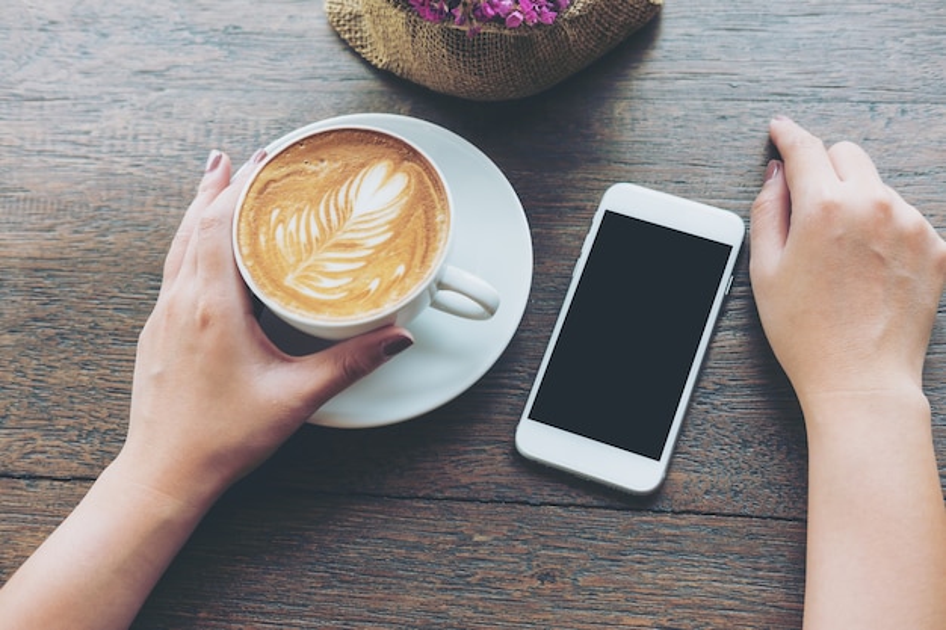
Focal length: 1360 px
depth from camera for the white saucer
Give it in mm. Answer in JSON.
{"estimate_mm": 628}
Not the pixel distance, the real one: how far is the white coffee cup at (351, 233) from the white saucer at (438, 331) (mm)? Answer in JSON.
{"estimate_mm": 71}
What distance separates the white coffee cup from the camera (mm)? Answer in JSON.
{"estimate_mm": 585}
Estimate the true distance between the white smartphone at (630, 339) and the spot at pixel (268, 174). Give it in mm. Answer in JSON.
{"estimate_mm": 189}
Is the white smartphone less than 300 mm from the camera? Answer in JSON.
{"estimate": false}
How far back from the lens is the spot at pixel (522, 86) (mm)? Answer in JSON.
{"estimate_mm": 656}
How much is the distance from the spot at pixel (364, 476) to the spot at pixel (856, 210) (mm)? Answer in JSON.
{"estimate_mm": 261}
